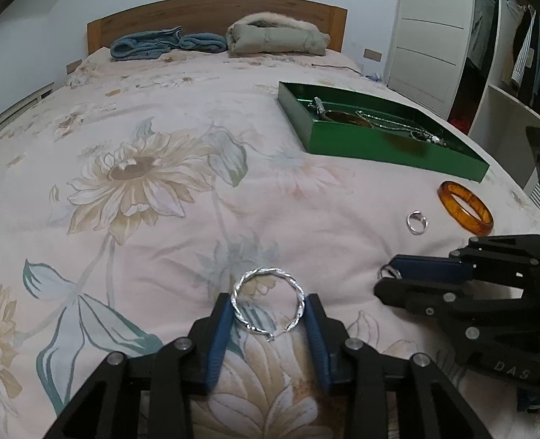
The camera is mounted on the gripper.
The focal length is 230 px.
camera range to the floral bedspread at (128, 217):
12.7 centimetres
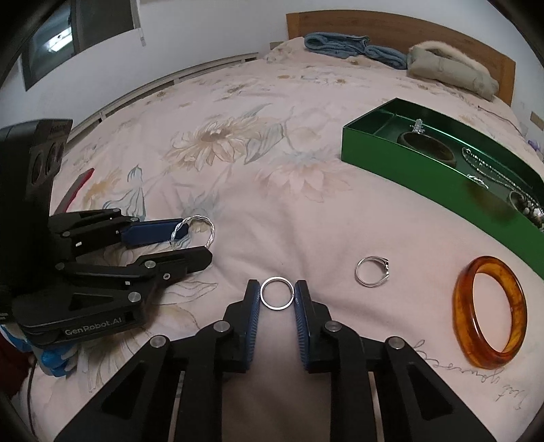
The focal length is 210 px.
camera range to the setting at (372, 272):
10.6 centimetres
